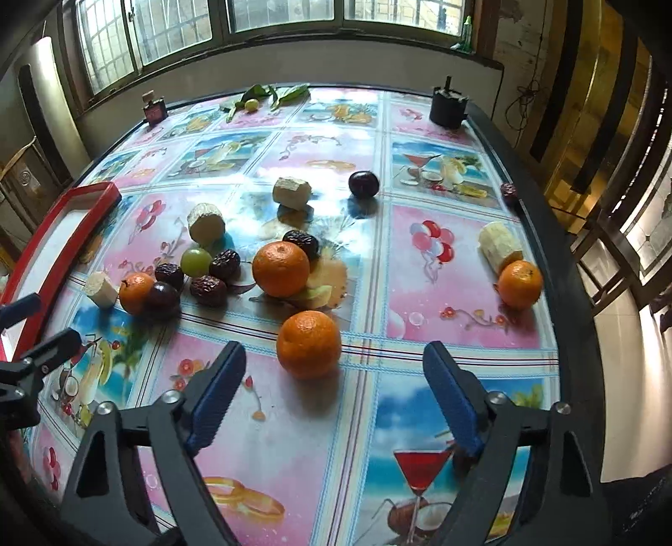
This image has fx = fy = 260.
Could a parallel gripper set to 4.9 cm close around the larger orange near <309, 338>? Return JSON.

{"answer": true}

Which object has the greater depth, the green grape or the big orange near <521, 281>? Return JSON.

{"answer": "green grape"}

